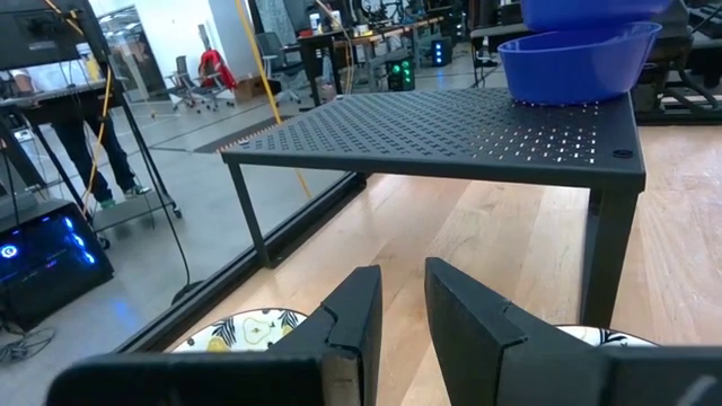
Left or right of the claw is the blue mini bowl located at (x=568, y=67)? right
Give me the depth of the blue mini bowl located at (x=568, y=67). No need to be exact. 0.27 meters
Q: Based on the wrist camera image, which vertical direction must the end effector shift to point directly at the blue mini bowl located at (x=568, y=67)? up
